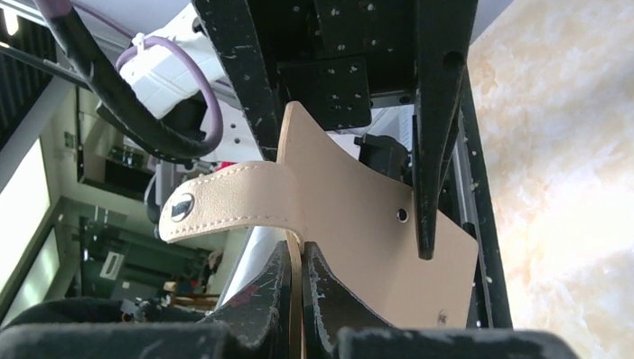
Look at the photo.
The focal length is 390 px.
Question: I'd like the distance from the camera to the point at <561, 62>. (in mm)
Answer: 445 millimeters

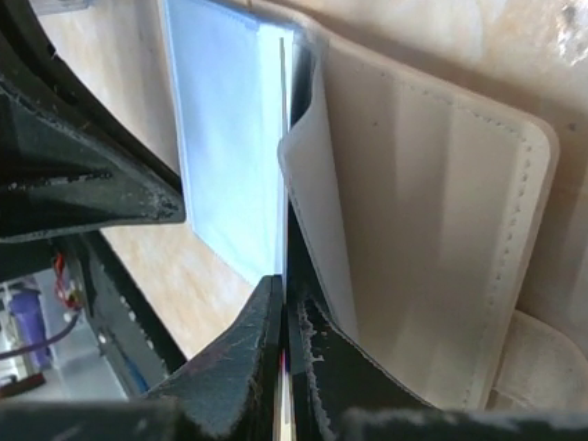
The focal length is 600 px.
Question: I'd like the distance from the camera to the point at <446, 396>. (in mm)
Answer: 141 millimeters

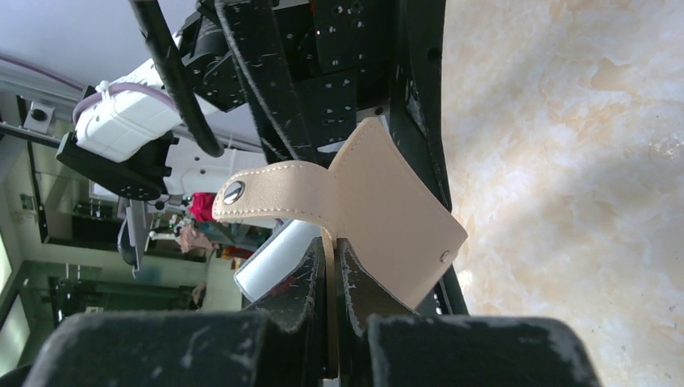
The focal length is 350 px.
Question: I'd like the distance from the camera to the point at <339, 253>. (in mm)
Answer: 122 millimeters

